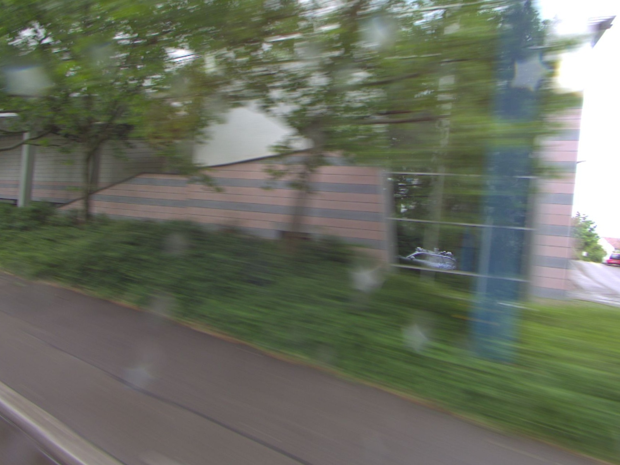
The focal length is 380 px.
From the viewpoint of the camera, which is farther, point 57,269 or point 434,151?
point 57,269

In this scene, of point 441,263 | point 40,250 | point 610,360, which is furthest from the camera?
point 441,263

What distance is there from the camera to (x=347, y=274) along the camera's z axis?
5740 mm

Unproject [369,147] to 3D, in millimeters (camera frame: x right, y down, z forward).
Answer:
(650, -887, 4232)

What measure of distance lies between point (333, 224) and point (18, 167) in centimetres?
2551

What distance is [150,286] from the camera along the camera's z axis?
5735 millimetres

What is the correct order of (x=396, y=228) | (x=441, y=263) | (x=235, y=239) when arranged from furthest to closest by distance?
(x=396, y=228)
(x=441, y=263)
(x=235, y=239)

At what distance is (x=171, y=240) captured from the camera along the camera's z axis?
20.7ft

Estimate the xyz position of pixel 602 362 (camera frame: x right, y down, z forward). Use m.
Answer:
(2.77, 1.19, 3.71)

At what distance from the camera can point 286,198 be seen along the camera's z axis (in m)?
11.9

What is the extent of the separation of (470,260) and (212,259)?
288 inches

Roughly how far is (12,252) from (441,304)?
856 centimetres

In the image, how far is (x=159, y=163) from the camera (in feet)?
61.0

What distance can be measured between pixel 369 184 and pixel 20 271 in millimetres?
8574

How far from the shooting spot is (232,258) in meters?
6.04

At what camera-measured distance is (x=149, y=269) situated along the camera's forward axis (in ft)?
20.0

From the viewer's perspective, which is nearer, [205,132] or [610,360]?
[610,360]

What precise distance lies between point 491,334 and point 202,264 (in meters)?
3.95

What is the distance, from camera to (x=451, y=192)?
3.89 m

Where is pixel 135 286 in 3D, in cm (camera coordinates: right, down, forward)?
(-276, 83, 595)

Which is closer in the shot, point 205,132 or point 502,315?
point 502,315

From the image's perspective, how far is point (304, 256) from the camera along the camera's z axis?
6827mm

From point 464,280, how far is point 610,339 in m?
5.58
